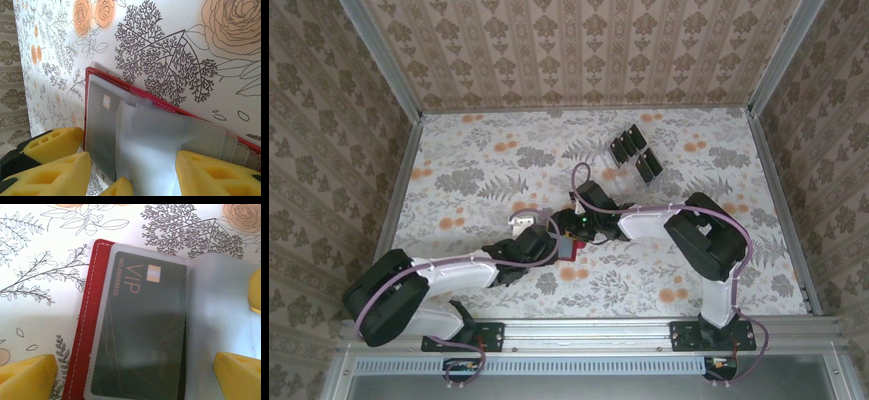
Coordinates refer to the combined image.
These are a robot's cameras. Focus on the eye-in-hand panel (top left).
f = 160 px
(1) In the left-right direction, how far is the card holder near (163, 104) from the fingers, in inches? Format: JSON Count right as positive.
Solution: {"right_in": 0.8}
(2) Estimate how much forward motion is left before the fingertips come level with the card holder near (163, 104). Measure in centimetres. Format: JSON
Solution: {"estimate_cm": 2.1}
